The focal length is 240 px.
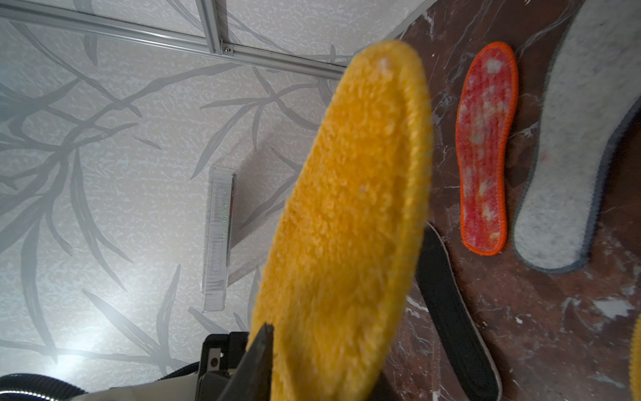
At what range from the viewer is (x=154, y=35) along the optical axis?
0.58 m

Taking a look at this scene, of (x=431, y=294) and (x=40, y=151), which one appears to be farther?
(x=40, y=151)

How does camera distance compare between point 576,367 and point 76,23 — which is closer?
point 576,367

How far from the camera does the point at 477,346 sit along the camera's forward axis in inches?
12.16

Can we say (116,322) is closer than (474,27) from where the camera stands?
No

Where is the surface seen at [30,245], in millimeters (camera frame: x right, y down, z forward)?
(-750, 109, 568)

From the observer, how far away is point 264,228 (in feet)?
2.44

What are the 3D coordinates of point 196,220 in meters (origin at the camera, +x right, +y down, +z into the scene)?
(-0.368, 0.054, 0.680)

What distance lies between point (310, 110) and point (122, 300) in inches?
29.67

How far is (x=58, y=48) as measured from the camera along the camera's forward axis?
1.774 feet

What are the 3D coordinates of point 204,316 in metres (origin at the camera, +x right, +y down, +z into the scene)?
(-0.361, 0.333, 0.718)

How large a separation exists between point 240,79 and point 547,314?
2.479ft

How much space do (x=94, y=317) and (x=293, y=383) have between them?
34.09 inches

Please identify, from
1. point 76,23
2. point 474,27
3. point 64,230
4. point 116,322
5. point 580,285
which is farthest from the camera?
point 116,322

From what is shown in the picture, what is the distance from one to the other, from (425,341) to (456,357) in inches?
2.66

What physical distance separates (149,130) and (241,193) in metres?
0.29

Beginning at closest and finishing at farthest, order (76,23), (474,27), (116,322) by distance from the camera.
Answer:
(474,27) → (76,23) → (116,322)

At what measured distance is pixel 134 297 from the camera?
2.148 feet

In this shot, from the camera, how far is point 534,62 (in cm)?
27.1

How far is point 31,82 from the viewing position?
0.53m

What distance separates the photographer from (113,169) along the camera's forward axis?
1.980 feet

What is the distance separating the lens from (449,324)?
13.81 inches

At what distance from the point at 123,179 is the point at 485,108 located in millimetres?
801
